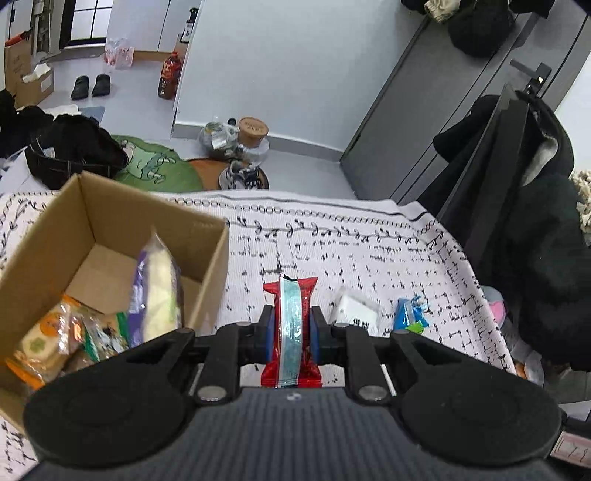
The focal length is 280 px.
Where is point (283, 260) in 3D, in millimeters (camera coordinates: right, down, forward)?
(-10, 16, 319)

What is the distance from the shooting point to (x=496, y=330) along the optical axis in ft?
1.011

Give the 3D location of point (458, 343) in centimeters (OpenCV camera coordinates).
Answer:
(23.9, 13.9, 32.5)

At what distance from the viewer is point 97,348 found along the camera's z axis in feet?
0.508

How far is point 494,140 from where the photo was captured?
36.5 centimetres

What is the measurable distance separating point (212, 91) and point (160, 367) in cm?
126.0

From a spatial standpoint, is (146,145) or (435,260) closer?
(435,260)

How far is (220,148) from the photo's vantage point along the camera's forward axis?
105.1cm

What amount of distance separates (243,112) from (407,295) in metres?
1.140

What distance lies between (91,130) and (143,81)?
97.7cm

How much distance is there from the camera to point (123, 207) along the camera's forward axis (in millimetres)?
199

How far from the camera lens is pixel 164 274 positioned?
0.208m

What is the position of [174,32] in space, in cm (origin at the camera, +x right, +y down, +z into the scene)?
(-91.6, -166.1, 150.1)

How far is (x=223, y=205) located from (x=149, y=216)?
0.140 meters

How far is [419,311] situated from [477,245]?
0.172 metres

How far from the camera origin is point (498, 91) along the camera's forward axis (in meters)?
0.634

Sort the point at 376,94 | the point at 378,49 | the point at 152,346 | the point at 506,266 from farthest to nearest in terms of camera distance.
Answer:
1. the point at 376,94
2. the point at 378,49
3. the point at 506,266
4. the point at 152,346

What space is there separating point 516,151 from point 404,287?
0.275 meters

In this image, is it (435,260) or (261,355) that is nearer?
(261,355)

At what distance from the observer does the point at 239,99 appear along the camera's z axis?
1.109 meters

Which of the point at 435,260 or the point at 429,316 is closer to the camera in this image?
the point at 429,316

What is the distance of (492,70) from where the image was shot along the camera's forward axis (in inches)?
24.75

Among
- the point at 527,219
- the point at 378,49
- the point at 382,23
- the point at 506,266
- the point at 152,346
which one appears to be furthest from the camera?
the point at 378,49
